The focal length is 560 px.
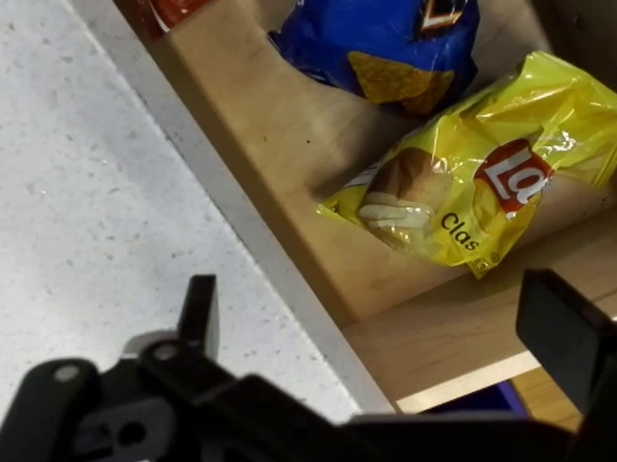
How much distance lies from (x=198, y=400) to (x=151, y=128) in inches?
4.65

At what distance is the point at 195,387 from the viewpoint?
0.100 metres

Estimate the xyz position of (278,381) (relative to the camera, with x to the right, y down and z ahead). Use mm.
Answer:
(-12, 61, 228)

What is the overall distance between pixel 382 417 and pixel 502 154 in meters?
0.215

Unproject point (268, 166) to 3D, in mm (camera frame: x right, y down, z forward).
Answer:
(-26, -41, 356)

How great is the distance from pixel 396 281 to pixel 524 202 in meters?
0.118

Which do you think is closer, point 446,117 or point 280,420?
point 280,420

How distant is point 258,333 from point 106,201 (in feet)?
0.251

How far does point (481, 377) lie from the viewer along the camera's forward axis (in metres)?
0.319

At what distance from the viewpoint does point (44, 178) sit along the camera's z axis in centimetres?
19.5

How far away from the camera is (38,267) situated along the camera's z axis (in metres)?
0.210

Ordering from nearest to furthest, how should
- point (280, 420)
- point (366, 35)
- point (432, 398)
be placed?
1. point (280, 420)
2. point (366, 35)
3. point (432, 398)

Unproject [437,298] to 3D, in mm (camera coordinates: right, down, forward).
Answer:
(85, 45, 383)

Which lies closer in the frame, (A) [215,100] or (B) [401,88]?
(B) [401,88]

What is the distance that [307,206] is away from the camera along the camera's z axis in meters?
0.365

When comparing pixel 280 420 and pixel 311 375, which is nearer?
pixel 280 420

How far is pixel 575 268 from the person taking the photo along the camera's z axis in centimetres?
34.2

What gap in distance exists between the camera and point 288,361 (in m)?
0.224

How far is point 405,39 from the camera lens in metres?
0.265

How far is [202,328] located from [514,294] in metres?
0.268

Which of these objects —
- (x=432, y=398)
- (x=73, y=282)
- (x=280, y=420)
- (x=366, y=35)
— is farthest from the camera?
(x=432, y=398)

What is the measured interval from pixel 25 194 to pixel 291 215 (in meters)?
0.194

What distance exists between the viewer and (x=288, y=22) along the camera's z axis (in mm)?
301
